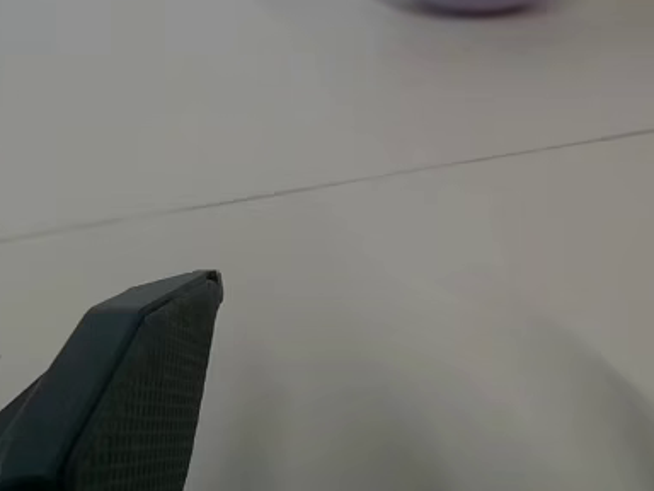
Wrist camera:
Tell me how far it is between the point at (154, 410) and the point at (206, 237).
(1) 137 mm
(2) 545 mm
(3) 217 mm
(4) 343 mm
1
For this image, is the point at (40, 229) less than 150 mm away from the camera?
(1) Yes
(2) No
2
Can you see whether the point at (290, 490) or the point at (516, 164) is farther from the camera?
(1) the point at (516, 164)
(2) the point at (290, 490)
1
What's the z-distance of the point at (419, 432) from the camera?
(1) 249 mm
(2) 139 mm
2
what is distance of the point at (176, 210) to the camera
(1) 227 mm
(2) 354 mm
1
